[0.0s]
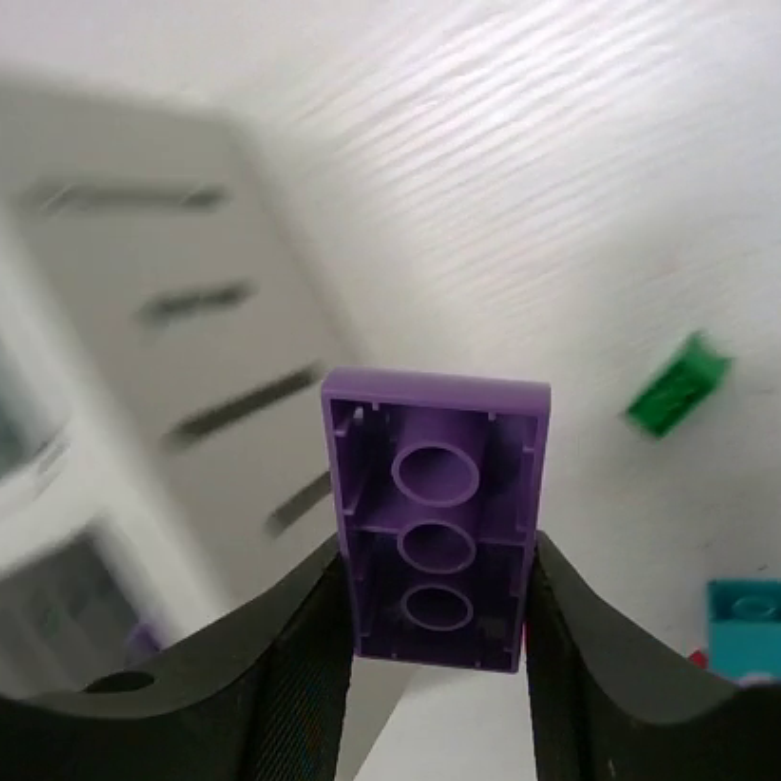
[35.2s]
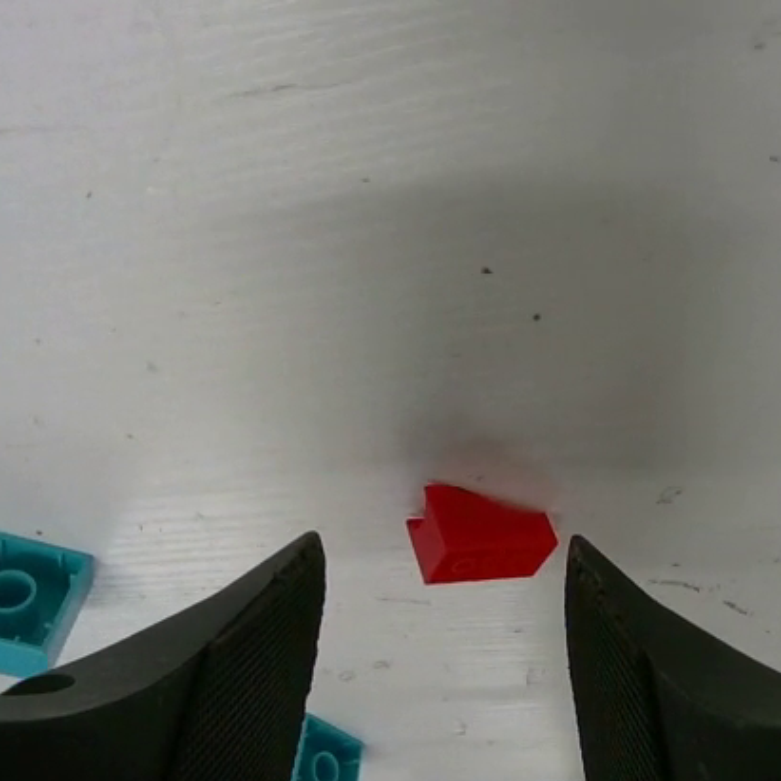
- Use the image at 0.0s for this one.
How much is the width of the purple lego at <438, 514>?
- Probably around 0.032 metres.
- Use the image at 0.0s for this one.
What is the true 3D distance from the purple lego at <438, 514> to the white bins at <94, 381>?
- Best guess: 0.093 metres.
